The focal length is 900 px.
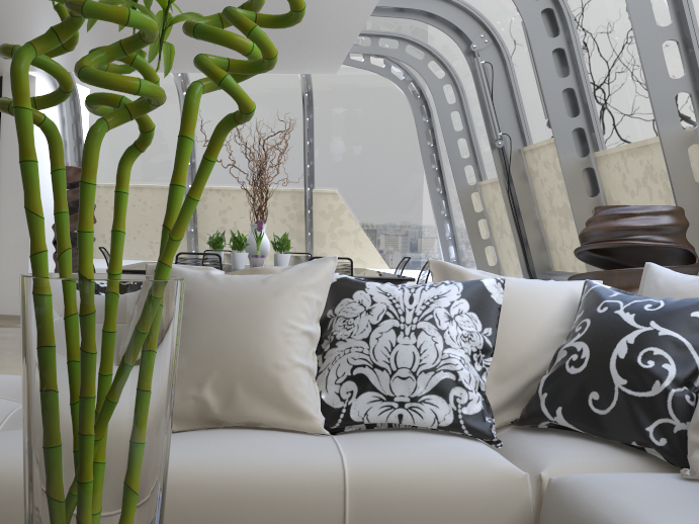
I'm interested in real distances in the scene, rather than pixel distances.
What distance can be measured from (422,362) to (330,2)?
16.6 feet

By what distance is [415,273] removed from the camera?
37.0 feet

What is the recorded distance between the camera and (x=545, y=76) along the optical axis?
6.42 m

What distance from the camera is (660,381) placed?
2308 mm

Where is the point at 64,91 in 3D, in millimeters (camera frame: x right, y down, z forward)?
(-399, -238, 1247)

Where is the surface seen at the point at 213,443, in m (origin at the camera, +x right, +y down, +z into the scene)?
(-0.34, 0.46, 2.27)

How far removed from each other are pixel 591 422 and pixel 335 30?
6042 millimetres

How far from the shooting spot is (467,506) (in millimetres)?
2159

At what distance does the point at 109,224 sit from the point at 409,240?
3.98 m

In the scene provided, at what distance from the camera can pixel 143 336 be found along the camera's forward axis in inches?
42.2

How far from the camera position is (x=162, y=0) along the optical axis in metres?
1.26

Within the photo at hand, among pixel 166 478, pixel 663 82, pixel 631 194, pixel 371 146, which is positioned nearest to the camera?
pixel 166 478

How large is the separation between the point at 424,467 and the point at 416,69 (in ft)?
25.2

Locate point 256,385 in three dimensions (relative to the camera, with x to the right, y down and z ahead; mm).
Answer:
(-251, 334, 2435)

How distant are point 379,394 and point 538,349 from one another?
21.1 inches

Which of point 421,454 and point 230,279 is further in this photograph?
point 230,279

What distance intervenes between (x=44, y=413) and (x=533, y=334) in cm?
189

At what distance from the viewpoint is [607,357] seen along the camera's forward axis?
7.96 feet

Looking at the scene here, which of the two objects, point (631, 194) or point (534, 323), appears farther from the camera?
point (631, 194)

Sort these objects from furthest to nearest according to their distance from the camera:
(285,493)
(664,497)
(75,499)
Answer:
(285,493), (664,497), (75,499)

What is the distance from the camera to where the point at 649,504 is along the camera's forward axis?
187cm

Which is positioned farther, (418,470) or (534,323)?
(534,323)

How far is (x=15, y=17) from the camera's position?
7780 millimetres
